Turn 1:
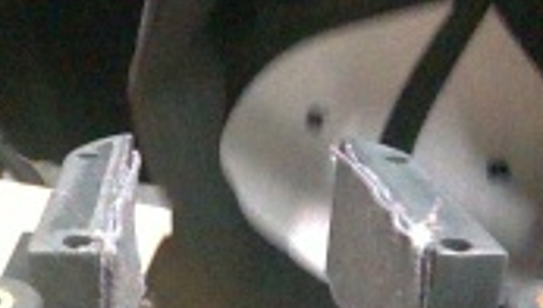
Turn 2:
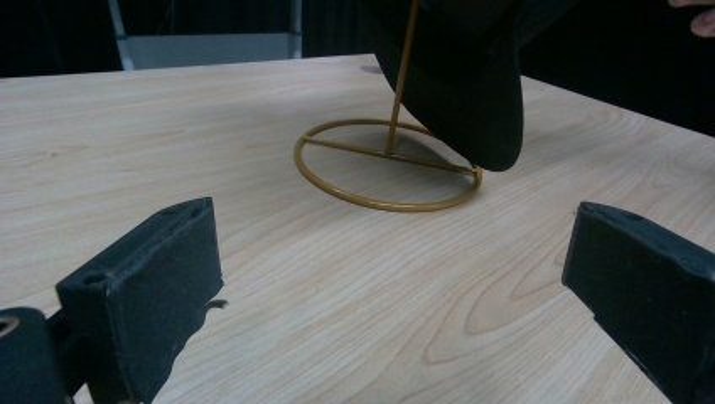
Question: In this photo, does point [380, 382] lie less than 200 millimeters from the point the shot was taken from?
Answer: yes

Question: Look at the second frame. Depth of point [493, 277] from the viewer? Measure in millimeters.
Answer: roughly 209 millimeters

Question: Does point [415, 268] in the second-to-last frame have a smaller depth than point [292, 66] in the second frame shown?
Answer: yes

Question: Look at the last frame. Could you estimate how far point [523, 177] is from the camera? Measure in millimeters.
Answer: roughly 317 millimeters

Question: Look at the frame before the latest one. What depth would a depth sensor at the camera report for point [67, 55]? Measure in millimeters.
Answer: roughly 1479 millimeters

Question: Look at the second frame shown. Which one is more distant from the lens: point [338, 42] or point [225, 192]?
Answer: point [338, 42]

